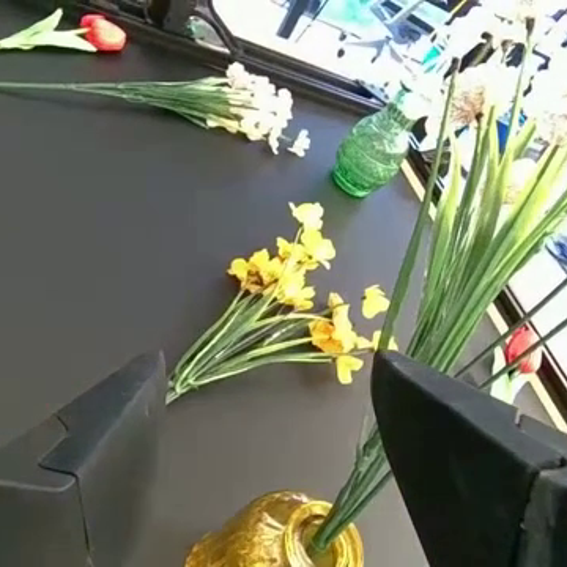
Would pulling the vase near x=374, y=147 to the left bring it closer to the centre of the photo? Return JSON.
Answer:
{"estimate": "yes"}
To remove the vase from the shot by discarding one half, left or right, which half goes? Return JSON.
Answer:
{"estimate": "right"}
